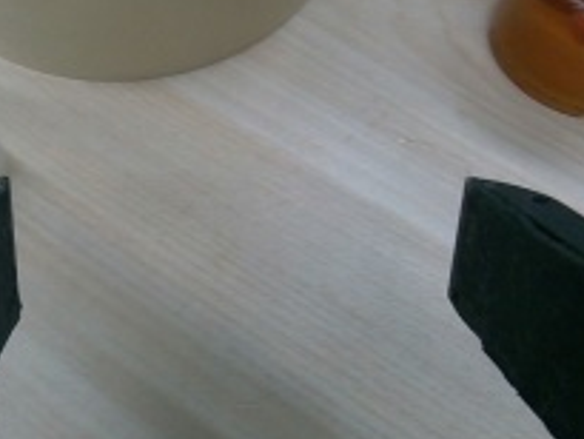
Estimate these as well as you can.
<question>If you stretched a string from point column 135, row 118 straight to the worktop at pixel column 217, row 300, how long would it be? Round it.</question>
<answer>5 cm</answer>
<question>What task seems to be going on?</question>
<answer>The gripper is open over a bare patch of the table holding nothing, so the task isn't clear.</answer>
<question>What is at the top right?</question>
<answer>It is a rounded, shiny amber-brown object, only partly in view.</answer>
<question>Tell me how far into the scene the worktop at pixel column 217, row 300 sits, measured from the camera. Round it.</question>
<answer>14 cm</answer>
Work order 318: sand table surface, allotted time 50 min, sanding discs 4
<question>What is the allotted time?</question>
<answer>50 min</answer>
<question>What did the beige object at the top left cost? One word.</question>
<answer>Unknown</answer>
